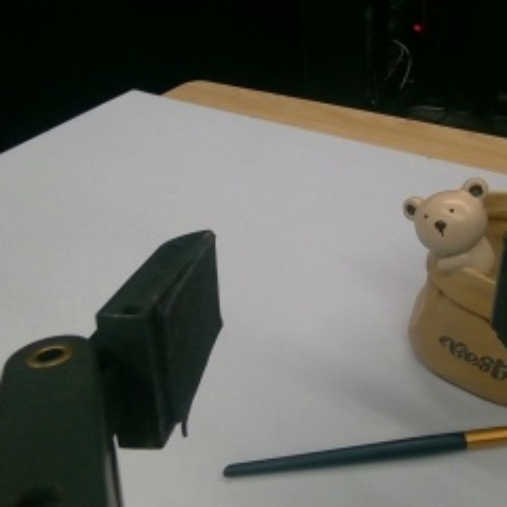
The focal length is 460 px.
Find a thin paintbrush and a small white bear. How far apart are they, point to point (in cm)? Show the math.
Thin paintbrush: at (459, 440), depth ≈ 20.4 cm
Small white bear: at (451, 216), depth ≈ 17.5 cm
Gap in the image plane ≈ 9.8 cm
Depth gap = 20.4 − 17.5 = 2.9 cm
Distance = √(gap in the image plane² + depth gap²) = √(9.8² + 2.9²) = 10.2 cm
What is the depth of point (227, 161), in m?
0.42
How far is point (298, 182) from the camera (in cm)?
38.7
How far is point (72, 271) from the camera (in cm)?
32.5
